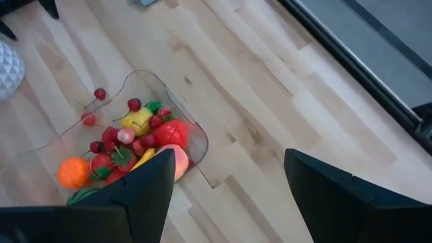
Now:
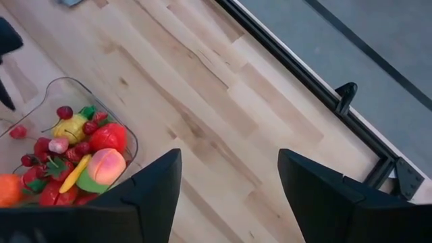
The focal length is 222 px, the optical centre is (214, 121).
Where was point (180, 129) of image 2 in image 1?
[240, 133]
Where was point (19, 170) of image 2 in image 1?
[87, 155]
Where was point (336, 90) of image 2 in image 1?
[413, 109]
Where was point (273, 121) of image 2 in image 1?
[339, 135]
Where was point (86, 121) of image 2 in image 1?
[152, 115]
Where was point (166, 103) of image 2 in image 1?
[227, 105]
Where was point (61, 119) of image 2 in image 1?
[130, 111]
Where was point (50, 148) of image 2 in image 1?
[118, 137]
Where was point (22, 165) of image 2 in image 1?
[90, 150]
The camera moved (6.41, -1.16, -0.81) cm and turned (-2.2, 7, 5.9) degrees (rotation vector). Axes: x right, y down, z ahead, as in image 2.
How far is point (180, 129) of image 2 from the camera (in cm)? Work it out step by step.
Same point in image 1: (240, 133)
Lens distortion: small
Without the rotation = (240, 133) rotated by (2.2, -7, -5.9) degrees = (213, 123)
Disparity in x = 213 - 180 = 33 px
Pixels from centre = 213 - 214 = -1 px
Depth = (focal length · move right - pixels from centre · move ahead) / disparity = (222 · 6.41 - (-1) · (-0.81)) / 33 = (1423.02 - 0.81) / 33 = 1422.21 / 33 = 43.1 cm
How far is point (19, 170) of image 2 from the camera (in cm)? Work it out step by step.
Same point in image 1: (87, 155)
Lens distortion: small
Without the rotation = (87, 155) rotated by (2.2, -7, -5.9) degrees = (53, 164)
Disparity in x = 53 - 19 = 34 px
Pixels from centre = 53 - 214 = -161 px
Depth = (focal length · move right - pixels from centre · move ahead) / disparity = (222 · 6.41 - (-161) · (-0.81)) / 34 = (1423.02 - 130.41) / 34 = 1292.61 / 34 = 38.0 cm
